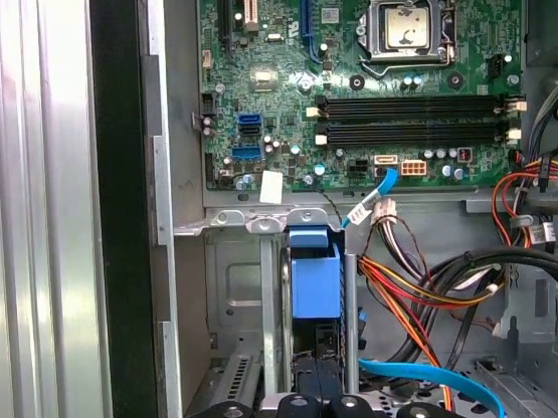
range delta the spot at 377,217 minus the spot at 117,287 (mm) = 145
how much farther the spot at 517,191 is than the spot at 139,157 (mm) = 133
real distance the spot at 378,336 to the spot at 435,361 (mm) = 73
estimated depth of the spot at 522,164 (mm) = 291
